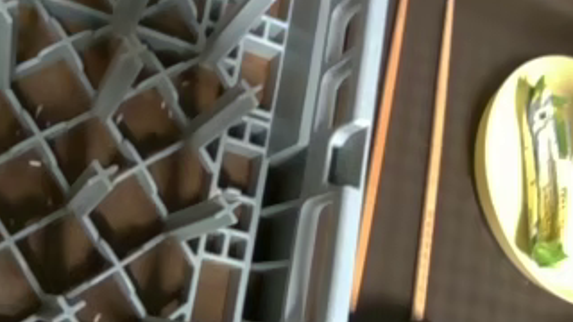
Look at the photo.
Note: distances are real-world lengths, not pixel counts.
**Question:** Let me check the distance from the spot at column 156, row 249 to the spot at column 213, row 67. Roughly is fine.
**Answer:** about 11 cm

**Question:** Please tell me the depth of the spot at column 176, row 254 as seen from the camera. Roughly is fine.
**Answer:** about 31 cm

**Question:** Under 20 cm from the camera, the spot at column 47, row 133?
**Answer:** no

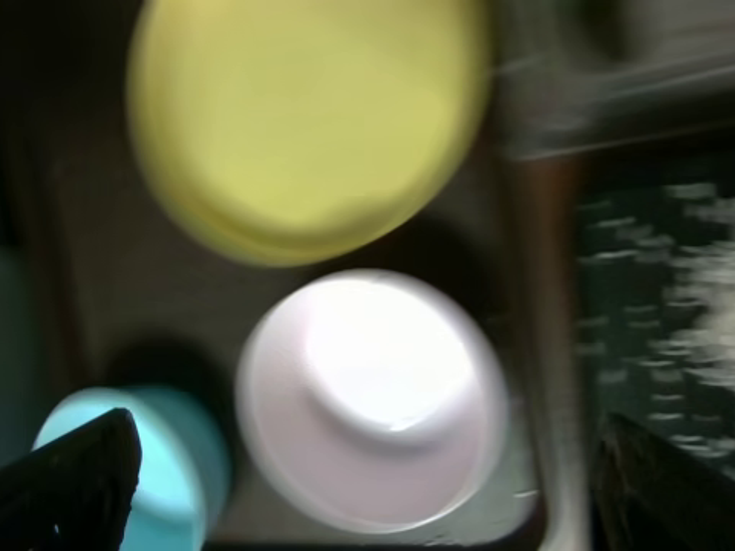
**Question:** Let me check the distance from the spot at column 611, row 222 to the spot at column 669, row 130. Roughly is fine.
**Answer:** about 5 cm

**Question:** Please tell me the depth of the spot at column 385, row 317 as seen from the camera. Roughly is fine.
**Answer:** about 26 cm

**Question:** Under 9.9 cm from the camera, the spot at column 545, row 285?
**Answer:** no

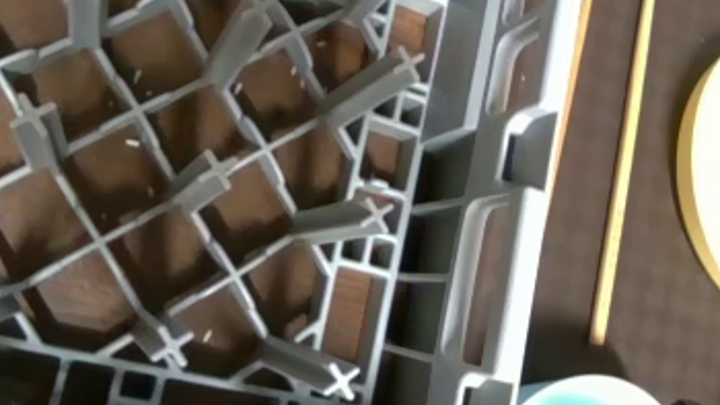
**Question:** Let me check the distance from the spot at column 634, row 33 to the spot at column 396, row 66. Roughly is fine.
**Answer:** about 22 cm

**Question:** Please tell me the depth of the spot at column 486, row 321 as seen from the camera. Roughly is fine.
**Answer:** about 24 cm

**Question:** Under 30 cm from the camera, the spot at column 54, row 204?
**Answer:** yes

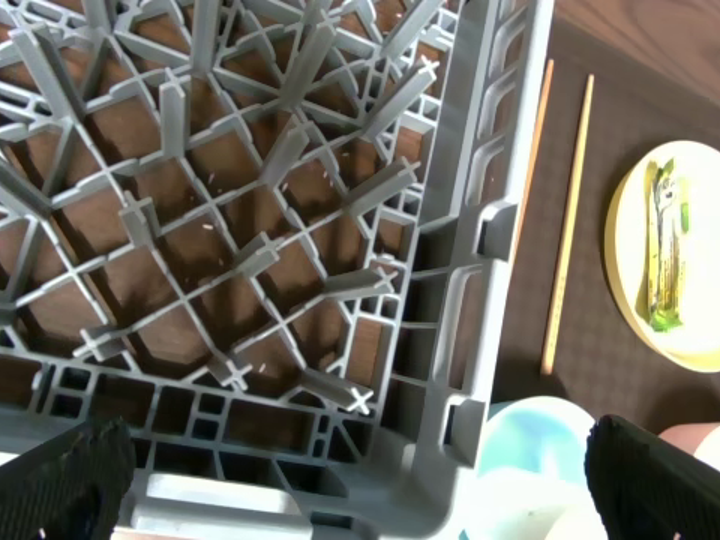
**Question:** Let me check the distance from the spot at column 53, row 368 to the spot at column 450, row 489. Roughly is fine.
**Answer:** about 20 cm

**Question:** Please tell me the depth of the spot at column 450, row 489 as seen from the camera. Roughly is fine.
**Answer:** about 21 cm

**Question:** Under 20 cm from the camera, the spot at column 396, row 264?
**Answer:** no

